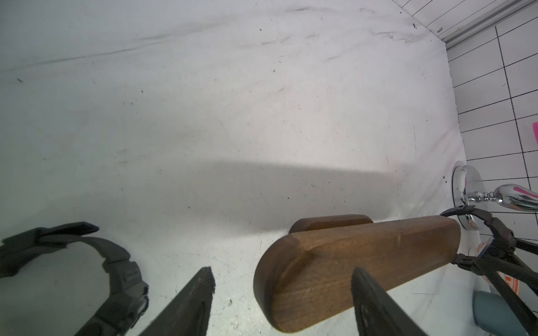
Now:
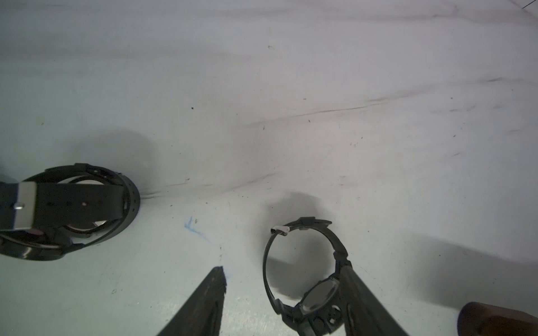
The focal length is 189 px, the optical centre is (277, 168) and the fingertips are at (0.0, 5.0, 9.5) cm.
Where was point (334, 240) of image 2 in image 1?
[108, 247]
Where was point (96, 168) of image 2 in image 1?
out of view
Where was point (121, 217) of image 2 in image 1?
out of view
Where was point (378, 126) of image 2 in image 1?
[166, 72]
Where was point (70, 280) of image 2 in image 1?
out of view
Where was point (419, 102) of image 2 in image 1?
[220, 36]
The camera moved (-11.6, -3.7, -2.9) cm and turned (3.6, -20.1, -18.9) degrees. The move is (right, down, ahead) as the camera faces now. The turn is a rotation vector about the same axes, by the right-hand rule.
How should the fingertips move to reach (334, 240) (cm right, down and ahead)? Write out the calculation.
Match in image 1: (108, 247)
Lens distortion: small
Without the rotation = (108, 247) rotated by (-3.6, 20.1, 18.9) degrees = (186, 204)
Shift in x = 186 - 334 = -148 px
Pixels from centre = 186 - 277 = -91 px
Depth = (focal length · move right - pixels from centre · move ahead) / shift = (189 · (-11.6) - (-91) · (-2.9)) / (-148) = (-2192.4 - 263.9) / (-148) = -2456.3 / (-148) = 16.6 cm
Right of the camera ≈ 5.0 cm
Down from the camera ≈ 5.8 cm
From the fingertips = (right, down, depth) - fingertips = (5.0, 5.8, 16.6) - (0.0, 5.0, 9.5) = (5.0, 0.8, 7.1) cm
Would the fingertips close on that exact spot? no
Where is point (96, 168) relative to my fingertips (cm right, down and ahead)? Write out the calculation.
Match in image 1: out of view, so can't triangulate
Estimated depth ≈ 13.0 cm
Right of the camera = (x - centre x) · depth / focal length = (96 - 277) · 13.0 / 189 = -12.4 cm
Down from the camera = (y - centre y) · depth / focal length = (168 - 168) · 13.0 / 189 = 0.0 cm
From the fingertips = (right, down, depth) - fingertips = (-12.4, 0.0, 13.0) - (0.0, 5.0, 9.5) = (-12.4, -5.0, 3.5) cm
Would the fingertips close on that exact spot? no
